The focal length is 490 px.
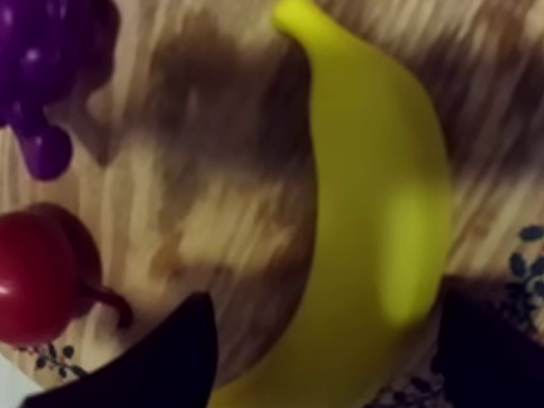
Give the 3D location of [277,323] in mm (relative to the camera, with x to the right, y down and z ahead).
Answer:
(2, 44, 176)

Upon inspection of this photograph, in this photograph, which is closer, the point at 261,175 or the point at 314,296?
the point at 314,296

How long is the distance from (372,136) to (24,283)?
4.76 inches

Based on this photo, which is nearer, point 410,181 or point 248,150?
point 410,181

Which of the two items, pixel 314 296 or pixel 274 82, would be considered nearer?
pixel 314 296

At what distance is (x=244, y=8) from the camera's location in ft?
0.494

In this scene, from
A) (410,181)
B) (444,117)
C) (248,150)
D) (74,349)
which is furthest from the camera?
(74,349)

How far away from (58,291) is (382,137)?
11.9cm

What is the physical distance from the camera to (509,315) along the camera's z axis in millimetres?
142

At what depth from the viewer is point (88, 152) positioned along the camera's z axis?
177 mm

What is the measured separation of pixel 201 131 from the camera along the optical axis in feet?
0.540

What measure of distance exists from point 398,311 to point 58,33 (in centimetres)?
12.5

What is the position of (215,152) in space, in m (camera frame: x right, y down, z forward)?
(-0.019, -0.018, 0.166)

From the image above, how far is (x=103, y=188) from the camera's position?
179mm

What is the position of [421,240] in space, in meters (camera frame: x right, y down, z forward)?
(0.038, 0.009, 0.120)

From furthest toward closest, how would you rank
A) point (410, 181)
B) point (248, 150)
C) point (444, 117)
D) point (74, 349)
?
point (74, 349)
point (248, 150)
point (444, 117)
point (410, 181)

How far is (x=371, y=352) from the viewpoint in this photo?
128mm

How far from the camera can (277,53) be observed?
151mm

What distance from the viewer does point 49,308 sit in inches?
6.10

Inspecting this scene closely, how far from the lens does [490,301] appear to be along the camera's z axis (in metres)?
0.144

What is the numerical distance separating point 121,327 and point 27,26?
0.123 metres

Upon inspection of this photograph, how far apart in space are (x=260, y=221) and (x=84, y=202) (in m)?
0.072

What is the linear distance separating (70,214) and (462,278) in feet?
0.489
